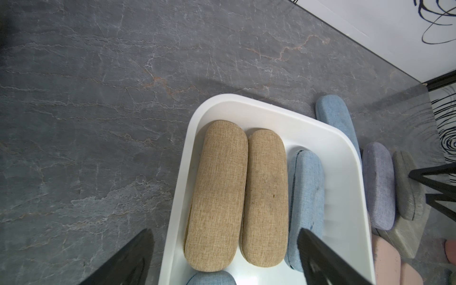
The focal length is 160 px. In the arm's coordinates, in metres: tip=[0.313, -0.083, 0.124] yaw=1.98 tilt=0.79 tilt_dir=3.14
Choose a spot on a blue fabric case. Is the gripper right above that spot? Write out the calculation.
Blue fabric case: pixel (306, 174)
Spot straight below the gripper: (197, 213)
Offset right in the image ≈ 0.157 m
Offset up in the image ≈ 0.041 m
Image right, in the arm's axes = (cos(yaw), sin(yaw)) = (cos(1.98), sin(1.98)) = (-0.398, 0.917)
Image up, in the arm's axes = (-sin(yaw), cos(yaw)) = (-0.917, -0.398)
Move = offset right · image right + offset up · image up = 0.157 · (-0.398, 0.917) + 0.041 · (-0.917, -0.398) = (-0.100, 0.128) m
New position = tip + move = (0.313, -0.083) + (-0.100, 0.128) = (0.213, 0.045) m
Distance to move = √((-0.100)² + 0.128²) = 0.162 m
Lined up (within 0.02 m)? 0.162 ≥ 0.02, so no
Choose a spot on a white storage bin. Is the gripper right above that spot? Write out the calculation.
White storage bin: pixel (301, 132)
Spot straight below the gripper: (197, 213)
Offset right in the image ≈ 0.140 m
Offset up in the image ≈ 0.095 m
Image right, in the arm's axes = (cos(yaw), sin(yaw)) = (cos(1.98), sin(1.98)) = (-0.398, 0.917)
Image up, in the arm's axes = (-sin(yaw), cos(yaw)) = (-0.917, -0.398)
Move = offset right · image right + offset up · image up = 0.140 · (-0.398, 0.917) + 0.095 · (-0.917, -0.398) = (-0.143, 0.091) m
New position = tip + move = (0.313, -0.083) + (-0.143, 0.091) = (0.170, 0.008) m
Distance to move = √((-0.143)² + 0.091²) = 0.169 m
Lined up (within 0.02 m)? 0.169 ≥ 0.02, so no
